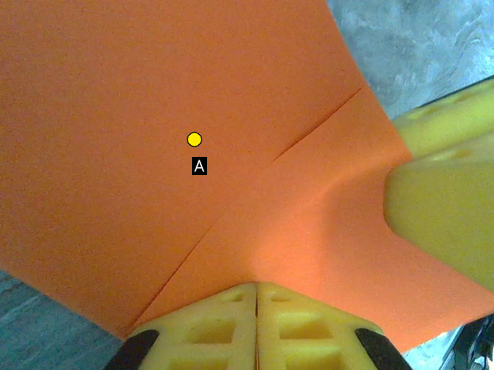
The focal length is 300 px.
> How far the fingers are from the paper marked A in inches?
2 inches
